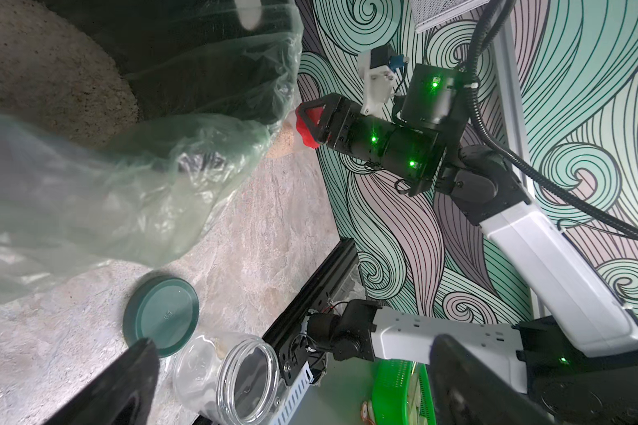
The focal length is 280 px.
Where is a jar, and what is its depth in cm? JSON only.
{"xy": [226, 369], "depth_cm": 29.1}
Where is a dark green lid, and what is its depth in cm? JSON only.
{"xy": [160, 312], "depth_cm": 31.2}
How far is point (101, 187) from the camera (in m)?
0.076
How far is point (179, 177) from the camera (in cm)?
9.5
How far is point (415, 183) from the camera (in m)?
0.330
